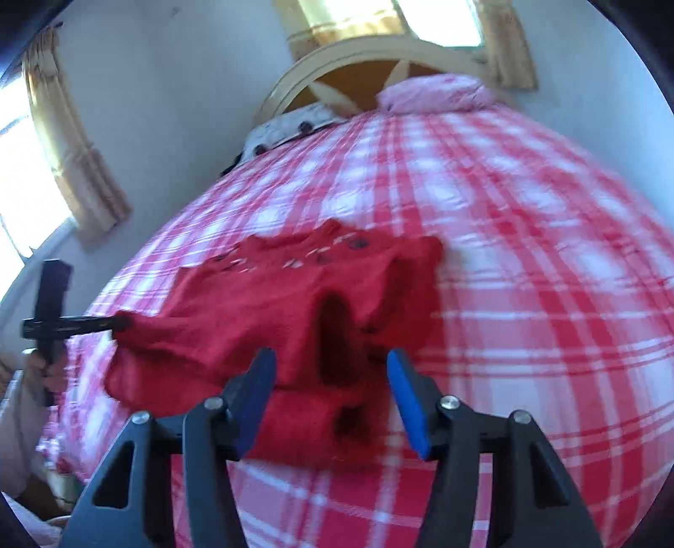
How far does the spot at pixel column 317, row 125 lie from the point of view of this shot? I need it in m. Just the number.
1.118

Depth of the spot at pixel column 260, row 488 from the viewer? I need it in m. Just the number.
0.136

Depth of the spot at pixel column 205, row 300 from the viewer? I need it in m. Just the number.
0.309

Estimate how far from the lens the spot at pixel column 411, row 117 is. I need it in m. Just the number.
0.858

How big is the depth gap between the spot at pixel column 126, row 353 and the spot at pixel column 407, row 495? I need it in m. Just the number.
0.160

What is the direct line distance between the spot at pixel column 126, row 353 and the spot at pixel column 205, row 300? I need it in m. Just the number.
0.147

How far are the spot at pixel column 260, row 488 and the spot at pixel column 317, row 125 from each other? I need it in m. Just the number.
1.376

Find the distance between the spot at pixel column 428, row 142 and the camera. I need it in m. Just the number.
0.558

